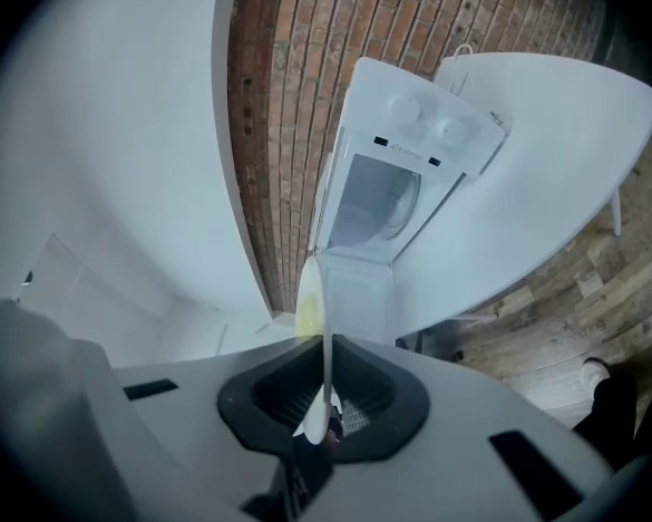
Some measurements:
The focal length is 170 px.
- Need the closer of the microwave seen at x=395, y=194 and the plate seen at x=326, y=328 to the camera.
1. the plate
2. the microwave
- 1
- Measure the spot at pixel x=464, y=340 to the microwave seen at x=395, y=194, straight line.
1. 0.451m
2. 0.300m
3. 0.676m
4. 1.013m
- 4
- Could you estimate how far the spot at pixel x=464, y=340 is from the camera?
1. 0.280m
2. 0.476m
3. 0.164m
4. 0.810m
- 4
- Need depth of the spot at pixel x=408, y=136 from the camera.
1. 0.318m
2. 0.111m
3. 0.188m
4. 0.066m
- 3
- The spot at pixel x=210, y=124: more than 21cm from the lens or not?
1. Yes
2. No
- 1
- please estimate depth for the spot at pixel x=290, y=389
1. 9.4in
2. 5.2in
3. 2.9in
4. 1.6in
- 3
